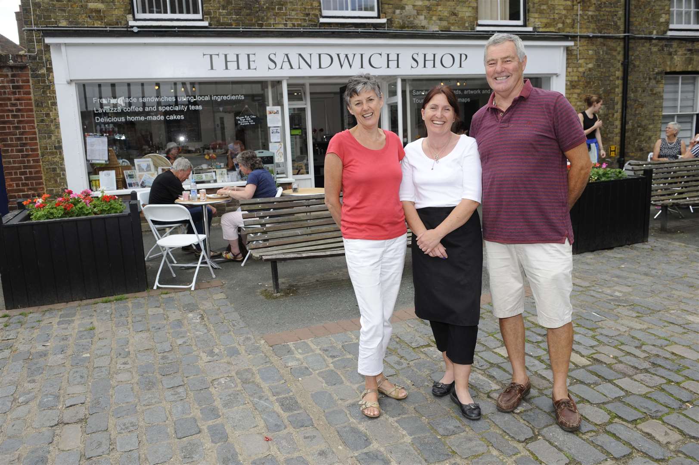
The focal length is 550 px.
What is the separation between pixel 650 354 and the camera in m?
4.11

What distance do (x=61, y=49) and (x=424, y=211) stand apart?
27.2ft

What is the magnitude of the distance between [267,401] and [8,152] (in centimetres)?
786

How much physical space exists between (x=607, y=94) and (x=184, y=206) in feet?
33.7

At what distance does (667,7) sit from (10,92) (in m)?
13.9

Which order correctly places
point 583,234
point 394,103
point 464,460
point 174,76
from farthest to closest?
point 394,103
point 174,76
point 583,234
point 464,460

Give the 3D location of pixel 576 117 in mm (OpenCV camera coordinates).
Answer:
(1245, -632, 2994)

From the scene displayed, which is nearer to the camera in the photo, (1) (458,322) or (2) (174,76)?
(1) (458,322)

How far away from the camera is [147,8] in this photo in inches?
377

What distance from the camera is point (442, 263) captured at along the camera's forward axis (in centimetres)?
322

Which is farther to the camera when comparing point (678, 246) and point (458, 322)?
point (678, 246)

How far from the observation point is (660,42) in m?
12.9

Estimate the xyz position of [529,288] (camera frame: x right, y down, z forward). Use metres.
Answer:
(1.89, 0.59, 5.74)

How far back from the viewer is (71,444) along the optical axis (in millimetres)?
3152

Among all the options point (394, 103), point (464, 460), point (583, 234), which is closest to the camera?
point (464, 460)

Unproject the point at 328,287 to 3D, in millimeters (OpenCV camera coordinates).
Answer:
(-235, 611, 6070)

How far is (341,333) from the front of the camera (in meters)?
4.71

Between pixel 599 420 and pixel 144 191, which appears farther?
pixel 144 191

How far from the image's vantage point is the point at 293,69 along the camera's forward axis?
34.1 feet

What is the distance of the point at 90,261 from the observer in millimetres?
5832

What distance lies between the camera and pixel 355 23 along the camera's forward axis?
10.6 meters

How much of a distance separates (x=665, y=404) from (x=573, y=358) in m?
0.76

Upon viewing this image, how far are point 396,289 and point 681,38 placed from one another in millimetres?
13283
